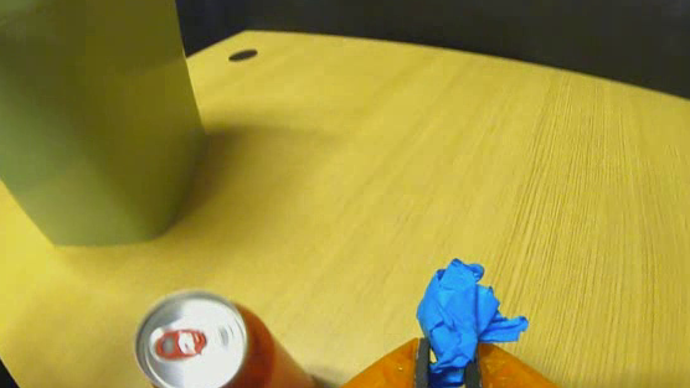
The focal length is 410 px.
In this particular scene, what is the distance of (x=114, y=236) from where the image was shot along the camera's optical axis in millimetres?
338

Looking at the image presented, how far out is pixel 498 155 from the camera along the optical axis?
0.383 meters

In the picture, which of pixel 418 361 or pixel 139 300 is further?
pixel 139 300

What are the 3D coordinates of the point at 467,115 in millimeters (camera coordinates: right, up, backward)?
(139, 105, -450)

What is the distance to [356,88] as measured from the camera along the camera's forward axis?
0.533 metres

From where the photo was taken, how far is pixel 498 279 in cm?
26.7

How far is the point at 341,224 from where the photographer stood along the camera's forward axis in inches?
13.14

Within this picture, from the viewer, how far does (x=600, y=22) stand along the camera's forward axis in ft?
1.559

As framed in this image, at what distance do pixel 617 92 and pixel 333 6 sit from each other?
0.518 m

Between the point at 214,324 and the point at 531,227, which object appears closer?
the point at 214,324

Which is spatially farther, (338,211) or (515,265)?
(338,211)

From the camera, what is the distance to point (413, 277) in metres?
0.281

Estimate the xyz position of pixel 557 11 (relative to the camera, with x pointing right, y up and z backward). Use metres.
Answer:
(0.304, 0.321, -0.500)

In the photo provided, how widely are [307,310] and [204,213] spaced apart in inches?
6.26

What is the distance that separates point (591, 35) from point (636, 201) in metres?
0.360

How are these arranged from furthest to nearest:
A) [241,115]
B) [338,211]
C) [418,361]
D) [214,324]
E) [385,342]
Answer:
[241,115] > [338,211] > [385,342] > [214,324] > [418,361]

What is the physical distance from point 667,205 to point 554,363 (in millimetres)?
222

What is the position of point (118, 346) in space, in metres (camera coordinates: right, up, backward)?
(-0.186, -0.129, -0.261)

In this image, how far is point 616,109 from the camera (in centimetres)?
43.8

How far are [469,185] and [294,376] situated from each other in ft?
0.819

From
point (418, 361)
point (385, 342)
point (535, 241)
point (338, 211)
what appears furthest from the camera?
point (338, 211)

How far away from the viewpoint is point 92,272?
0.326 m

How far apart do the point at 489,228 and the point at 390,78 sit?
32.8cm
